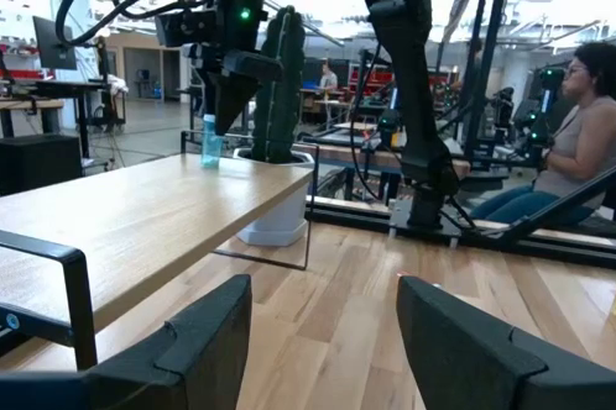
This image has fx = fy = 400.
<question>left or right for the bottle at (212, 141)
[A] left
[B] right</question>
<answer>[A]</answer>
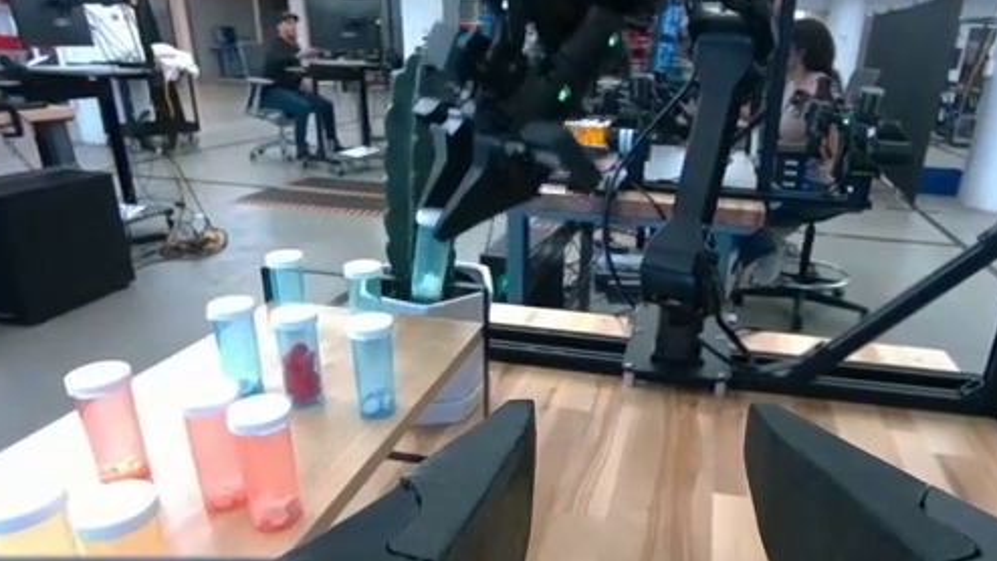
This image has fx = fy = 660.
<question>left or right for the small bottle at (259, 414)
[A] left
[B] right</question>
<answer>[A]</answer>
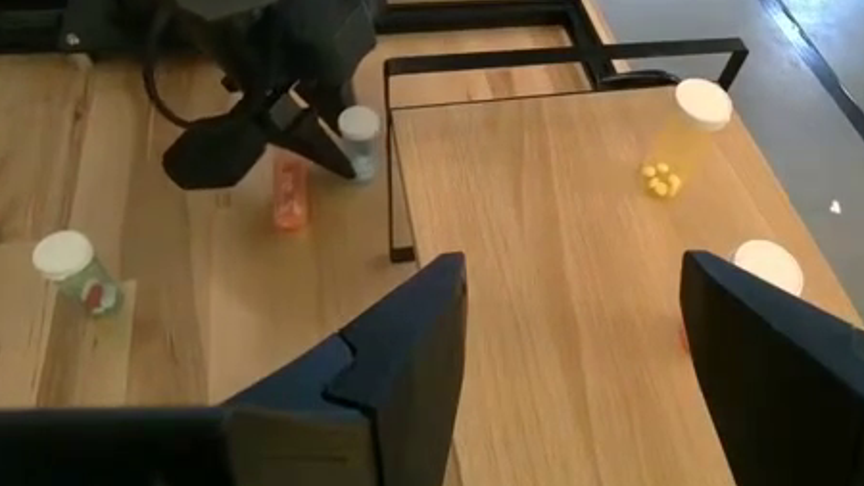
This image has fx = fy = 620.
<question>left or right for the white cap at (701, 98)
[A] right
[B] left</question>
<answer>[A]</answer>
